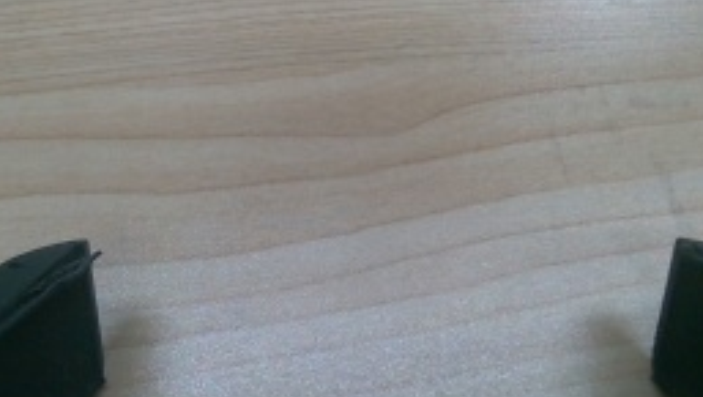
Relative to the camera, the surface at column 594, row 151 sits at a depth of 12.1 centimetres.
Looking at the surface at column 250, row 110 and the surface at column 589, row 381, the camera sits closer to the surface at column 589, row 381.
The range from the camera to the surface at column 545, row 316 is 10.3 centimetres.
